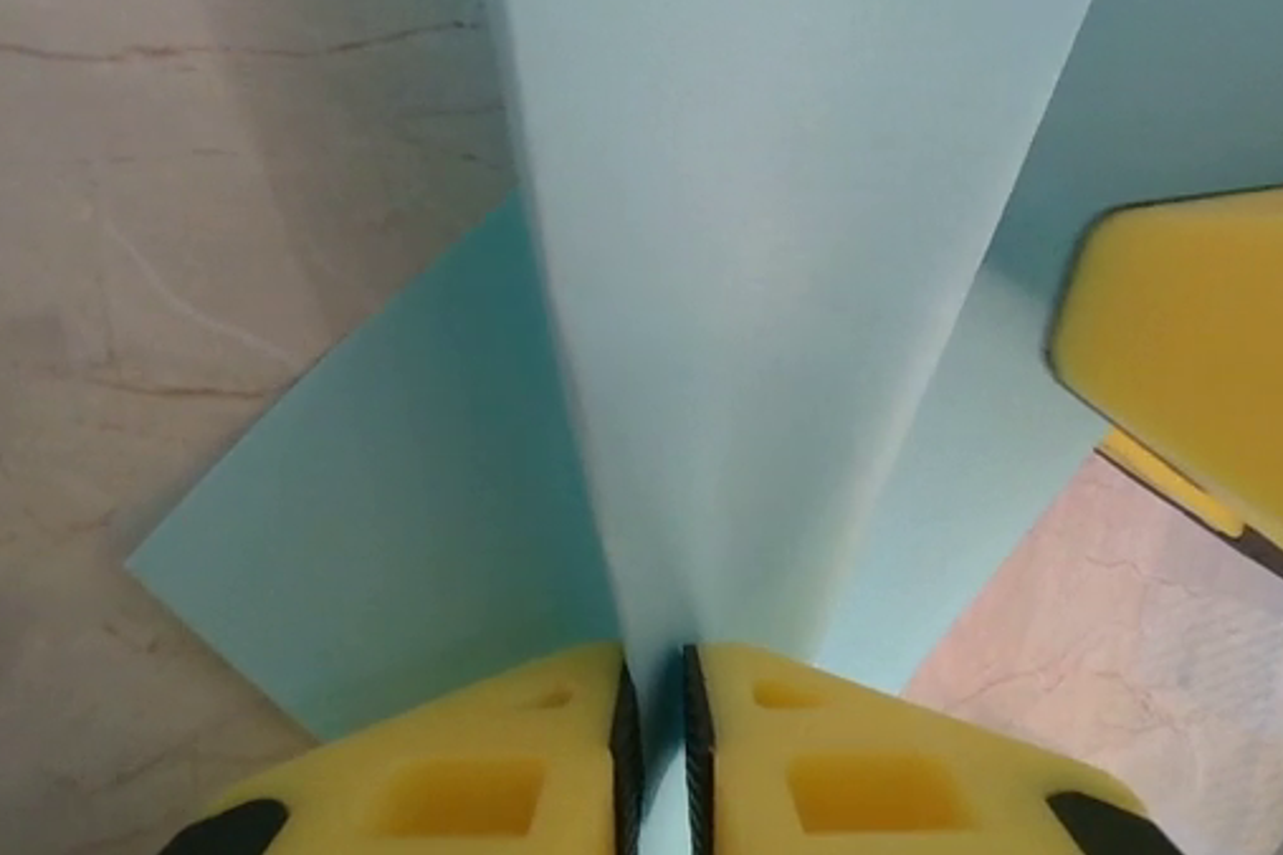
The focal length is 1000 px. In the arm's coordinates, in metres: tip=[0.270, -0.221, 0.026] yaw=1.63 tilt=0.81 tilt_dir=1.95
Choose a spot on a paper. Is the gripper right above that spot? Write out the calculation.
Paper: pixel (821, 163)
Spot straight below the gripper: (645, 683)
Gap right in the image ~ 0.022 m
Gap up in the image ~ 0.048 m
Image right, in the arm's axes = (cos(yaw), sin(yaw)) = (cos(1.63), sin(1.63)) = (-0.059, 0.998)
Image up, in the arm's axes = (-sin(yaw), cos(yaw)) = (-0.998, -0.059)
Move = gap right * image right + gap up * image up = 0.022 * (-0.059, 0.998) + 0.048 * (-0.998, -0.059) = (-0.049, 0.019) m
Target = tip + move = (0.270, -0.221) + (-0.049, 0.019) = (0.221, -0.202) m
Distance to move = sqrt((-0.049)**2 + 0.019**2) = 0.053 m
Lined up (within 0.02 m)? 0.053 >= 0.02, so no
